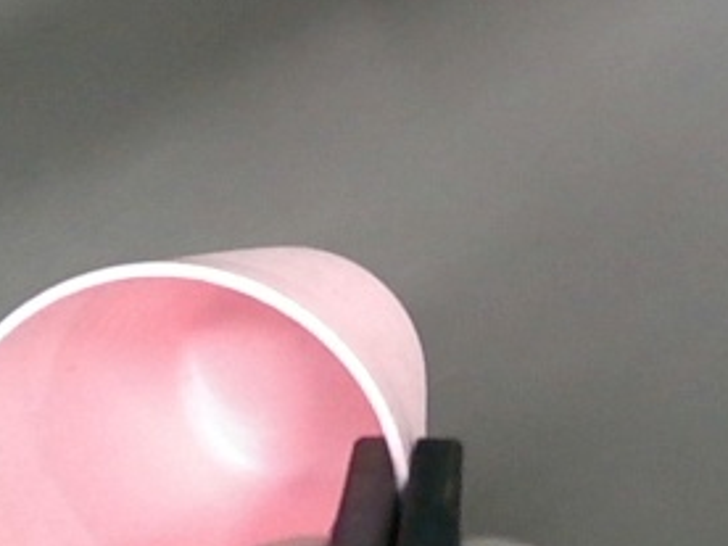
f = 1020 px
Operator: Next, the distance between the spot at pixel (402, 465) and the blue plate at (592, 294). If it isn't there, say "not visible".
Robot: not visible
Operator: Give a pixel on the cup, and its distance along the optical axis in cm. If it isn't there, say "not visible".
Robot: (156, 441), 21.6 centimetres
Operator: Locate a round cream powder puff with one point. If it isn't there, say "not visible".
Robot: not visible
